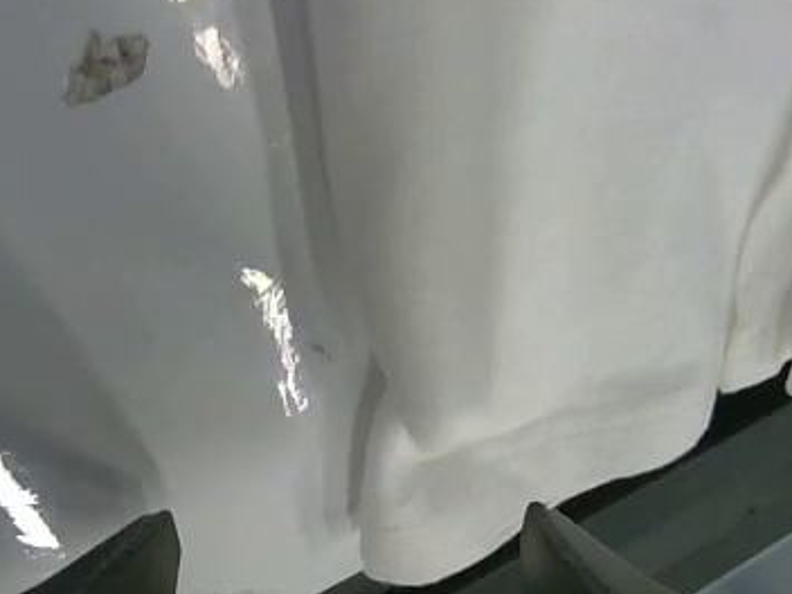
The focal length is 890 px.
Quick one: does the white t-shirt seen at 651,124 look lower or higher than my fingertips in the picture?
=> higher
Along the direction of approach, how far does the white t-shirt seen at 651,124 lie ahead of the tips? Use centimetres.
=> 5.0
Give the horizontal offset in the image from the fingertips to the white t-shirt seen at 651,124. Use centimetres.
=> 5.1 right
